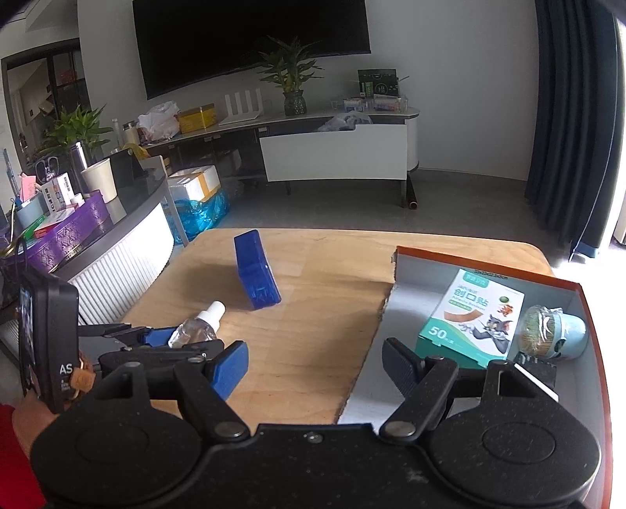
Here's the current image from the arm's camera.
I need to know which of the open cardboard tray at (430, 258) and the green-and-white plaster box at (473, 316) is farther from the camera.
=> That would be the open cardboard tray.
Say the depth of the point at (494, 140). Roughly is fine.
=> It's about 48 inches away.
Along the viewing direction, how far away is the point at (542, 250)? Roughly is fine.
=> Estimated at 37 inches.
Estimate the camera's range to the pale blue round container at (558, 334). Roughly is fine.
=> Roughly 7 inches.
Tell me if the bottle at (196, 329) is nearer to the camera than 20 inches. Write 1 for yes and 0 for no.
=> 1
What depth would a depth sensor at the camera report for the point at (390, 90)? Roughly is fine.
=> 46 inches or so.
